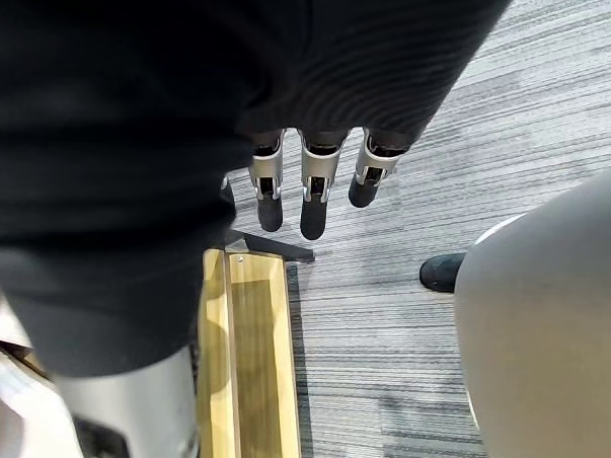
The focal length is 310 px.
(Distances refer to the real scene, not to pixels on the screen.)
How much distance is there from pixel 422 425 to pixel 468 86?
1.983 ft

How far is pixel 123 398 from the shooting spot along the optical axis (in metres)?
0.06

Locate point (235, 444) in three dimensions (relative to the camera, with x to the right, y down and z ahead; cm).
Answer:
(-8.9, 27.4, 37.0)

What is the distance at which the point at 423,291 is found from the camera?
1.815ft

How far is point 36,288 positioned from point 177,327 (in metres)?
0.03

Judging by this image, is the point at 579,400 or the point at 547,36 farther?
the point at 547,36

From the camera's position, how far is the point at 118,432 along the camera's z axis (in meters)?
0.06

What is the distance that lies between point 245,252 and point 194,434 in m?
0.37

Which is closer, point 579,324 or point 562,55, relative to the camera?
point 579,324

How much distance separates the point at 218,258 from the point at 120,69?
0.37 metres

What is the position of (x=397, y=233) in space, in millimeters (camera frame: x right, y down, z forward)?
(173, 10, 582)

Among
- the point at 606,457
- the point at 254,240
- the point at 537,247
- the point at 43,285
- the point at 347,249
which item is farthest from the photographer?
the point at 347,249

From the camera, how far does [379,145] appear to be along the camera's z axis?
0.12 metres

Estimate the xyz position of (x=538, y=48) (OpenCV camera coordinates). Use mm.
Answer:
(391, -304, 538)

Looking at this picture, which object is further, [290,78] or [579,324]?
[579,324]

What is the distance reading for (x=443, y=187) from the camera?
562 mm

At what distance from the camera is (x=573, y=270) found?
0.14m

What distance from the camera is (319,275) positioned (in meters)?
0.63

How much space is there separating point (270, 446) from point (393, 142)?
0.59 m

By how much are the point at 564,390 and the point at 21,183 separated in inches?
7.52

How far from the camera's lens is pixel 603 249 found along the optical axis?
0.13 m

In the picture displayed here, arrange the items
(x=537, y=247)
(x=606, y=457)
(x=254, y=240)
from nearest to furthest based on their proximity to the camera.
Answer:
(x=606, y=457), (x=537, y=247), (x=254, y=240)

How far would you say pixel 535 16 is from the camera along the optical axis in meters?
0.55
